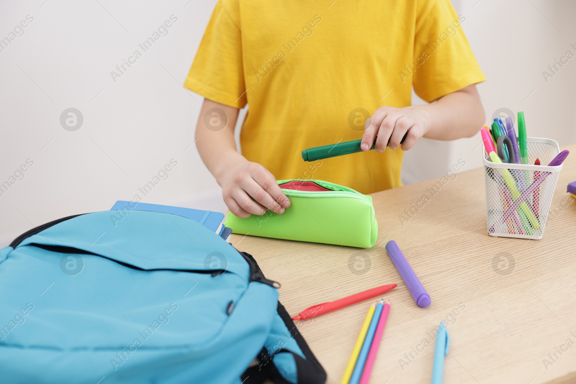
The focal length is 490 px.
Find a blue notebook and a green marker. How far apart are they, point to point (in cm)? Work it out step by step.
Blue notebook: at (180, 211), depth ≈ 64.7 cm
Green marker: at (336, 149), depth ≈ 64.8 cm
Difference in the image plane ≈ 22.4 cm
Depth difference = 64.8 − 64.7 = 0.1 cm
Total distance = √(difference in the image plane² + depth difference²) = √(22.4² + 0.1²) = 22.4 cm
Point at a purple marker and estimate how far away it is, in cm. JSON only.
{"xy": [408, 275], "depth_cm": 54.8}
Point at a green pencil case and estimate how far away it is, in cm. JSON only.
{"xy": [315, 216], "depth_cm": 61.5}
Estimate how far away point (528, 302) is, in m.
0.51
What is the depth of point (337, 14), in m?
0.85
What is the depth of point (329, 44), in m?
0.86
